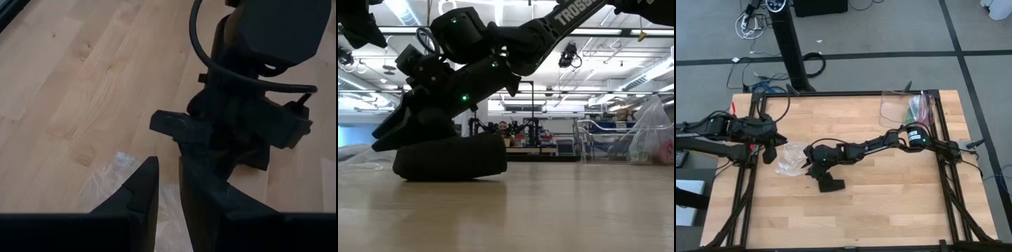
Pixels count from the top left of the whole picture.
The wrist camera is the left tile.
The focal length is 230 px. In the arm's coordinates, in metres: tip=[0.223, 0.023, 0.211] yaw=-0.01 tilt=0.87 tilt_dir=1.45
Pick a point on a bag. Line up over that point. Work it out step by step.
Bag: at (105, 183)
Going straight down, the gripper lands at: (134, 222)
Offset right in the image: about -0.043 m
Offset up in the image: about 0.051 m
Image right, in the arm's axes = (cos(yaw), sin(yaw)) = (cos(-0.01), sin(-0.01)) = (1.000, -0.010)
Image up, in the arm's axes = (-sin(yaw), cos(yaw)) = (0.010, 1.000)
Move = offset right * image right + offset up * image up = -0.043 * (1.000, -0.010) + 0.051 * (0.010, 1.000) = (-0.042, 0.051) m
Target = tip + move = (0.223, 0.023) + (-0.042, 0.051) = (0.181, 0.074) m
Distance to move = sqrt((-0.042)^2 + 0.051^2) = 0.066 m
Lined up already (within 0.02 m)? 0.066 >= 0.02, so no
